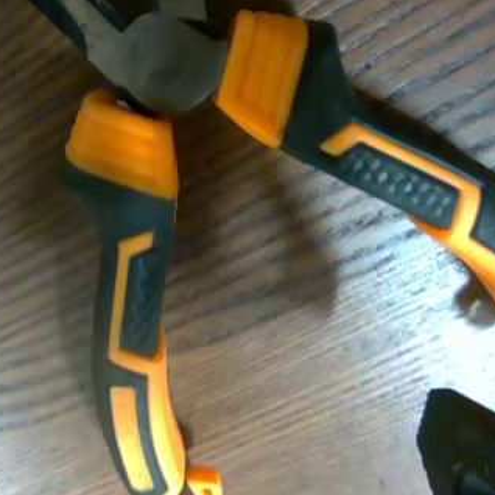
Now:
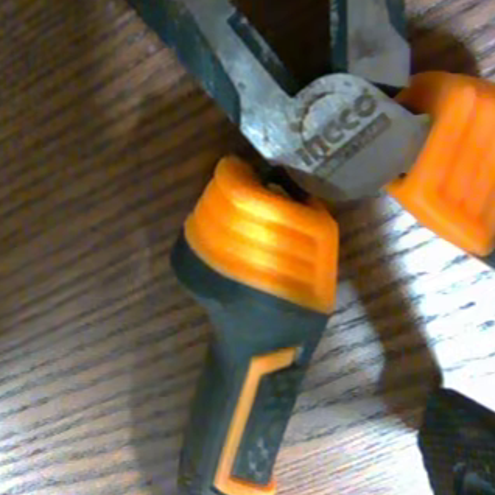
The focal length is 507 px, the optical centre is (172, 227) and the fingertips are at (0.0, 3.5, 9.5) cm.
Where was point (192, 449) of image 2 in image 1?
[97, 335]
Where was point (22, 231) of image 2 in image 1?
out of view
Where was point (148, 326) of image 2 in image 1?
[63, 242]
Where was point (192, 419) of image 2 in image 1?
[95, 310]
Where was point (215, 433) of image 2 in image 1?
[105, 314]
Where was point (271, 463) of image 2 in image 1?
[154, 337]
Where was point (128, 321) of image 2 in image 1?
[47, 238]
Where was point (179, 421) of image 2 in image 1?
[91, 317]
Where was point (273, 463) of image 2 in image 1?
[156, 338]
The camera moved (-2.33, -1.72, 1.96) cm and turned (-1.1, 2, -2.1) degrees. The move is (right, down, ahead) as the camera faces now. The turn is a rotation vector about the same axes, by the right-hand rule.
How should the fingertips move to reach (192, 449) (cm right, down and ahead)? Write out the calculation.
In image 1: (97, 335)
Lens distortion: small
With the camera's turn undone = (97, 335) rotated by (1.1, -2, 2.1) degrees = (75, 322)
Disparity in y = 322 - 449 = -127 px
Pixels from centre = 322 - 227 = 95 px
Depth = (focal length * move down - pixels from centre * move ahead) / disparity = (507 * (-1.72) - 95 * 1.96) / (-127) = (-872.04 - 186.2) / (-127) = -1058.24 / (-127) = 8.3 cm
Right of the camera = (x - centre x) * depth / focal length = (192 - 172) * 8.3 / 507 = 0.3 cm
Down from the camera = (y - centre y) * depth / focal length = (449 - 227) * 8.3 / 507 = 3.6 cm
From the fingertips = (right, down, depth) - fingertips = (0.3, 3.6, 8.3) - (0.0, 3.5, 9.5) = (0.3, 0.1, -1.2) cm
Would closing now pinch that exact spot? yes
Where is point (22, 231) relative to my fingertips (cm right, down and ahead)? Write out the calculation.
In image 1: out of view, so can't triangulate
Estimated depth ~ 8.2 cm
Right of the camera = (x - centre x) * depth / focal length = (22 - 172) * 8.2 / 507 = -2.4 cm
Down from the camera = (y - centre y) * depth / focal length = (231 - 227) * 8.2 / 507 = 0.1 cm
From the fingertips = (right, down, depth) - fingertips = (-2.4, 0.1, 8.2) - (0.0, 3.5, 9.5) = (-2.4, -3.4, -1.3) cm
Would closing now pinch that exact spot? no
